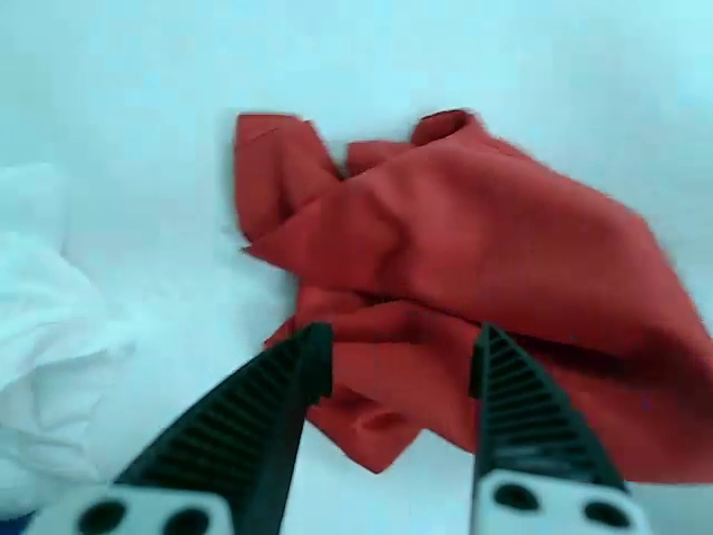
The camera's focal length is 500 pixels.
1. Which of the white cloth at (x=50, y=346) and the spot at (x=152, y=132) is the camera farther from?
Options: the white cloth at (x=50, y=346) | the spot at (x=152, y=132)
the spot at (x=152, y=132)
